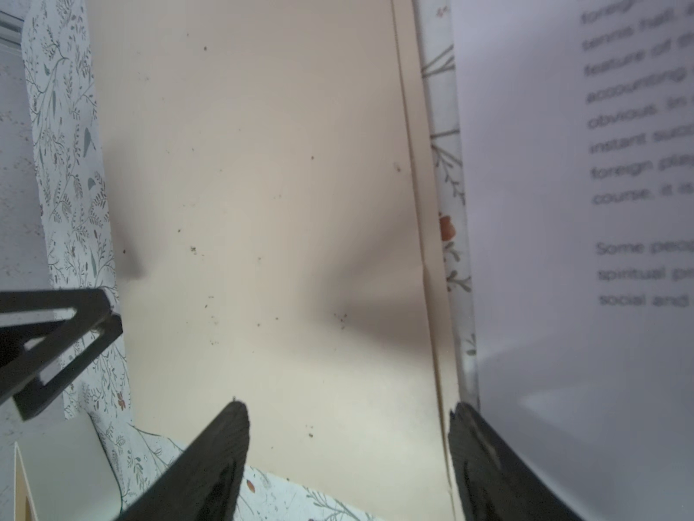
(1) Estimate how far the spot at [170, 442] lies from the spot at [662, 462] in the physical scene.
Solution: 29.3 cm.
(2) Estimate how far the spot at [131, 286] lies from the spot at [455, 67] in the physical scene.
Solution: 23.7 cm.
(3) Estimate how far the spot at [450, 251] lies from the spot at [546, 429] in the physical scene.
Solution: 5.8 cm.
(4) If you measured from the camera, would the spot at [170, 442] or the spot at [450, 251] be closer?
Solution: The spot at [450, 251].
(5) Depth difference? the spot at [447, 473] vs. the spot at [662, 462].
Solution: 2.9 cm.
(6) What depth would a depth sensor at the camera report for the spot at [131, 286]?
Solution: 21.1 cm.
